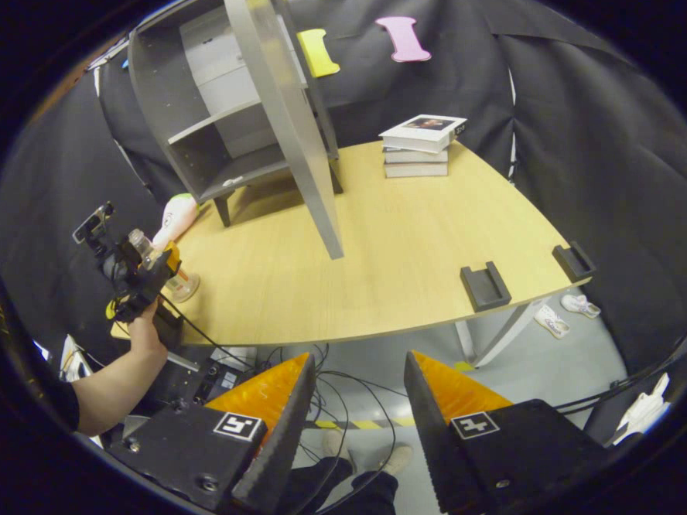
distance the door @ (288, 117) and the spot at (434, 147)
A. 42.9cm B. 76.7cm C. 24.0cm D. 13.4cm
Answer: A
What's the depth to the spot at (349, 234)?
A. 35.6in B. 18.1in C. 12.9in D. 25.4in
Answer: B
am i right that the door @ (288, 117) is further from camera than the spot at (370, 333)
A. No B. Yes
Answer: A
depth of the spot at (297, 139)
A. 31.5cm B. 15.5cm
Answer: B
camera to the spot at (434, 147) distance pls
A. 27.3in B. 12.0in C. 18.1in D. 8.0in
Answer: C
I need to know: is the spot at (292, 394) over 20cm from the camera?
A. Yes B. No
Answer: B
